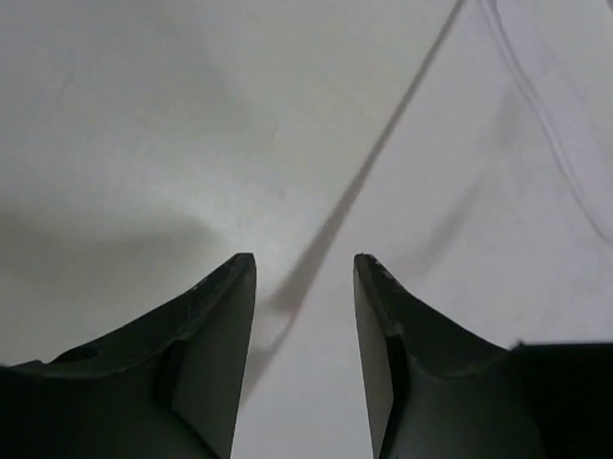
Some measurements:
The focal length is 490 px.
Q1. How far away from the viewer does the surface at [409, 247] sit? Reply in plain English.
A1. From where the picture was taken, the surface at [409, 247] is about 9.9 inches away.

Q2. Figure out the depth difference between the surface at [332, 329] and the closer surface at [204, 293]
Reply in plain English.
A2. Behind the surface at [204, 293], at a greater camera distance, sits the surface at [332, 329], by 4.7 inches.

Q3. Depth of the surface at [544, 252] from the viewer? Reply in plain English.
A3. From where the picture was taken, the surface at [544, 252] is about 12.6 inches away.

Q4. Report the depth value at the surface at [290, 215]. Reply in plain English.
A4. Relative to the camera, the surface at [290, 215] sits at a depth of 8.3 inches.

Q5. Tell which is farther away: the surface at [609, 262] or the surface at [377, 200]. Reply in plain English.
A5. Comparing the surface at [609, 262] with the surface at [377, 200], the object at greater depth is the surface at [609, 262].

Q6. Checking: how far is the surface at [544, 252] from the surface at [290, 215]? Reply in plain English.
A6. The surface at [544, 252] and the surface at [290, 215] sit about 7.8 inches from each other.

